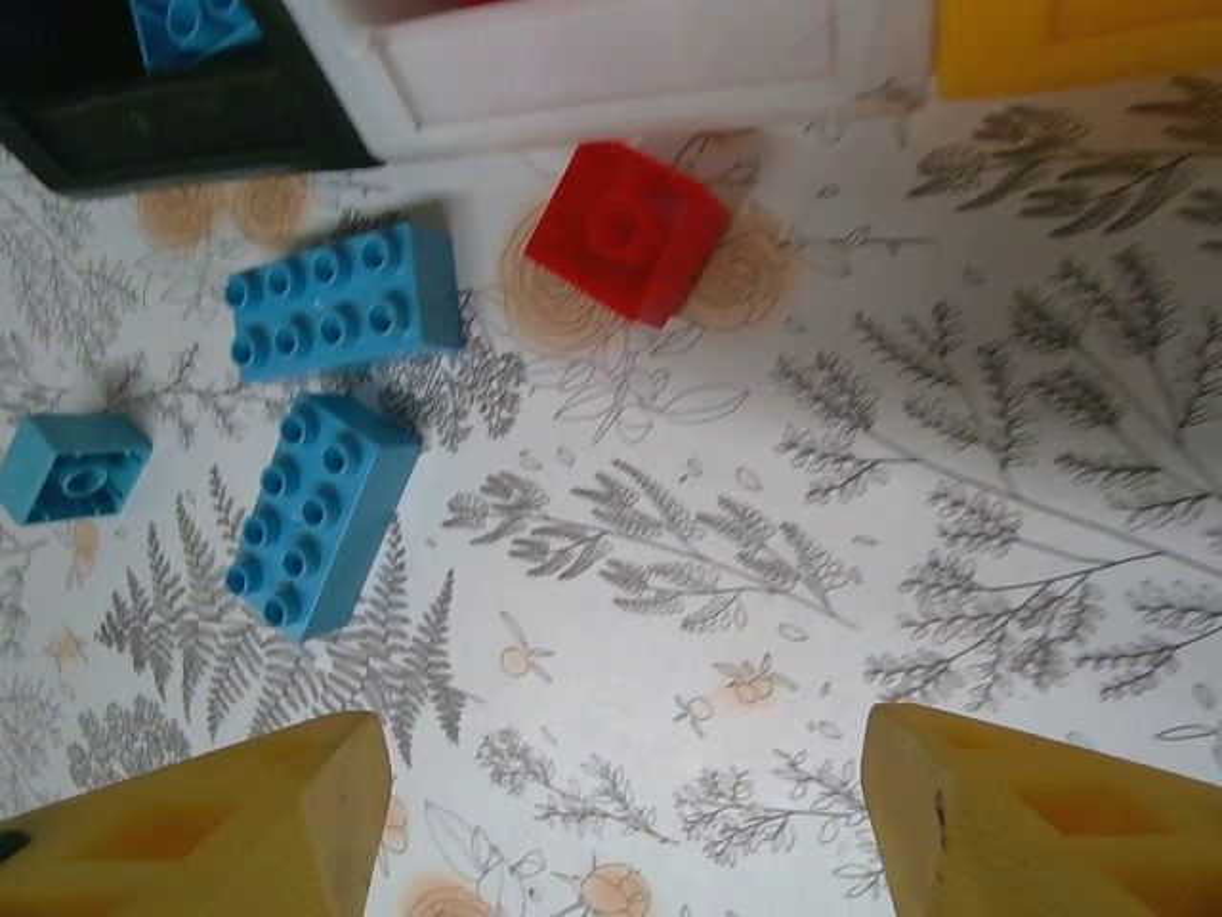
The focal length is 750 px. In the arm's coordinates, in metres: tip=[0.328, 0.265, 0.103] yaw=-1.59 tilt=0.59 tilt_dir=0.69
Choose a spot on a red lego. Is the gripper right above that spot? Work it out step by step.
Red lego: pixel (631, 230)
Going straight down, the gripper lands at: (772, 605)
Gap right in the image ~ -0.024 m
Gap up in the image ~ 0.085 m
Image right, in the arm's axes = (cos(yaw), sin(yaw)) = (cos(-1.59), sin(-1.59)) = (-0.019, -1.000)
Image up, in the arm's axes = (-sin(yaw), cos(yaw)) = (1.000, -0.019)
Move = gap right * image right + gap up * image up = -0.024 * (-0.019, -1.000) + 0.085 * (1.000, -0.019) = (0.085, 0.022) m
Target = tip + move = (0.328, 0.265) + (0.085, 0.022) = (0.413, 0.287) m
Length of the move = sqrt(0.085**2 + 0.022**2) = 0.088 m
Lined up (within 0.02 m)? 0.088 >= 0.02, so no
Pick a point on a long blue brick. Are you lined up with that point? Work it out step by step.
Long blue brick: pixel (358, 300)
Going straight down, the gripper lands at: (772, 605)
Gap right in the image ~ -0.100 m
Gap up in the image ~ 0.077 m
Image right, in the arm's axes = (cos(yaw), sin(yaw)) = (cos(-1.59), sin(-1.59)) = (-0.019, -1.000)
Image up, in the arm's axes = (-sin(yaw), cos(yaw)) = (1.000, -0.019)
Move = gap right * image right + gap up * image up = -0.100 * (-0.019, -1.000) + 0.077 * (1.000, -0.019) = (0.079, 0.099) m
Target = tip + move = (0.328, 0.265) + (0.079, 0.099) = (0.407, 0.364) m
Length of the move = sqrt(0.079**2 + 0.099**2) = 0.127 m
Lined up (within 0.02 m)? 0.127 >= 0.02, so no
